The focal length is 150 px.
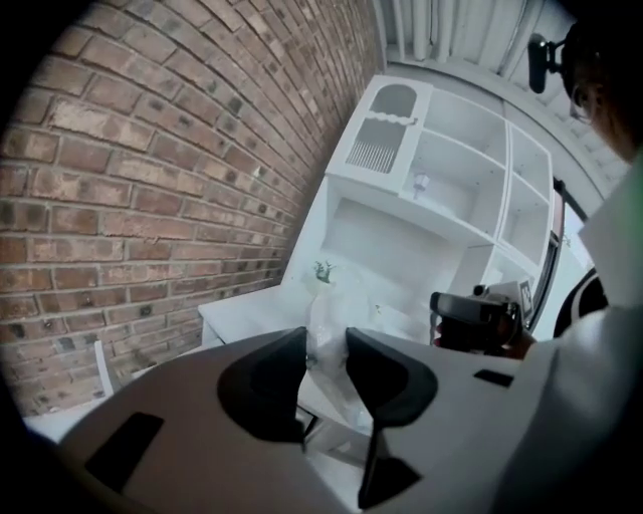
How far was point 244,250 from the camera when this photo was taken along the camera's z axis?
0.544 metres

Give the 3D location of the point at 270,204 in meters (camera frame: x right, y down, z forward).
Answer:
(-0.207, -0.205, 0.562)

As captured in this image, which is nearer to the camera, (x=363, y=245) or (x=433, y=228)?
(x=433, y=228)

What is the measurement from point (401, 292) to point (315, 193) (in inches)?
28.38

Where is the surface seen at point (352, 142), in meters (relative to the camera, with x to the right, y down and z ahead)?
(0.115, -0.460, 0.520)

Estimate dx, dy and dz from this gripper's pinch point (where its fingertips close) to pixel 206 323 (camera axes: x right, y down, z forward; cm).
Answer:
(-33.0, 13.4, 22.7)

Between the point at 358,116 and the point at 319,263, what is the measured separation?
2.249 feet

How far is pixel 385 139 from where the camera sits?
1.578 feet

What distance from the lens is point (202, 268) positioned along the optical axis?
40.4cm

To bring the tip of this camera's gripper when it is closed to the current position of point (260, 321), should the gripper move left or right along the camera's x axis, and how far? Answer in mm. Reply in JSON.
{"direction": "left", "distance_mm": 179}

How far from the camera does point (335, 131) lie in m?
0.678

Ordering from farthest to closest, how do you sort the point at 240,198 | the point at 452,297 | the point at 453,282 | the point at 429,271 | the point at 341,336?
the point at 429,271
the point at 453,282
the point at 240,198
the point at 452,297
the point at 341,336

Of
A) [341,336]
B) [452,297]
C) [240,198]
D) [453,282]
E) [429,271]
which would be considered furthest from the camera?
[429,271]

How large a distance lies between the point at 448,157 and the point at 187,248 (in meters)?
1.025

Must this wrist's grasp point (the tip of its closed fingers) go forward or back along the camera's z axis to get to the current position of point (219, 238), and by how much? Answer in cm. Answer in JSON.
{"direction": "forward", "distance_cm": 31.4}

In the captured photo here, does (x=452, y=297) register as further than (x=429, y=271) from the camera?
No

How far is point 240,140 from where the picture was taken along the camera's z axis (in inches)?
13.01

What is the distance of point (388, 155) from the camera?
0.478 meters

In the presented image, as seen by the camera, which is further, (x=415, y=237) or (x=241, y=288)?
(x=415, y=237)

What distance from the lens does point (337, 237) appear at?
33.58 inches

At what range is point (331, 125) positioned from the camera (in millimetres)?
630

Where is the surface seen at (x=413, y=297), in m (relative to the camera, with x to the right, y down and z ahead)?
(0.481, 0.223, 0.728)

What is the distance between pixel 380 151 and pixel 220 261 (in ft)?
2.314

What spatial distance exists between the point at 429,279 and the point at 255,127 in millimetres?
966

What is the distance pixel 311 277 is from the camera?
28.02 inches

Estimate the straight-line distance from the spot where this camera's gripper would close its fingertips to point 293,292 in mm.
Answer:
547

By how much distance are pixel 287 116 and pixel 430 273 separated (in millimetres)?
933
